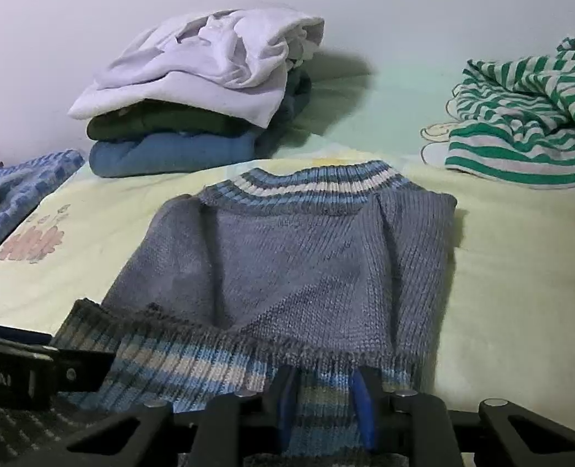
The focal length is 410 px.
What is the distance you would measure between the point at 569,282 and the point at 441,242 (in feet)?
0.259

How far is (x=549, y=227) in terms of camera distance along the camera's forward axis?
0.225m

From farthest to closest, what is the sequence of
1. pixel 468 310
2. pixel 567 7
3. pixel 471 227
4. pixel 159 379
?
pixel 567 7 → pixel 471 227 → pixel 468 310 → pixel 159 379

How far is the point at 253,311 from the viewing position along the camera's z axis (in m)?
0.210

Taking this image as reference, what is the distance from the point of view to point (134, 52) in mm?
404

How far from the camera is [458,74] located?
0.468 metres

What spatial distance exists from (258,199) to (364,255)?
0.122 metres

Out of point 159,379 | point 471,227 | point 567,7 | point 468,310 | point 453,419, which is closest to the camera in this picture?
point 453,419

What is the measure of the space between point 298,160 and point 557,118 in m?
0.242

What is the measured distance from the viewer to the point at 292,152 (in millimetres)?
385

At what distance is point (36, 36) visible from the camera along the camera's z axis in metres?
0.623

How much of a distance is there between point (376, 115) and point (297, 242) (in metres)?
0.233

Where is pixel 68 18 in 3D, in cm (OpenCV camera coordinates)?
(-39.9, -39.2, 58.6)

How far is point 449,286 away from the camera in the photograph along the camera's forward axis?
0.210 meters

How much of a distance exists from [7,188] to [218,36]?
19.49 inches

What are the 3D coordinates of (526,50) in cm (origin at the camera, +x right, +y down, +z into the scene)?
(29.1, -24.1, 41.8)

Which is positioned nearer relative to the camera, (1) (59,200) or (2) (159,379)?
(2) (159,379)

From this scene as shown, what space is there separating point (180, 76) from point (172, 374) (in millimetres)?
292

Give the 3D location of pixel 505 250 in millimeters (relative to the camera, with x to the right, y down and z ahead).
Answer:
(129, 8, 220)

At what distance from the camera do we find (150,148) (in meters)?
0.409

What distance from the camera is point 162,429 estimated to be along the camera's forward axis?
0.245 feet

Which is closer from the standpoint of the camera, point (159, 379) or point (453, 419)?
point (453, 419)

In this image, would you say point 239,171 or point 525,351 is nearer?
point 525,351
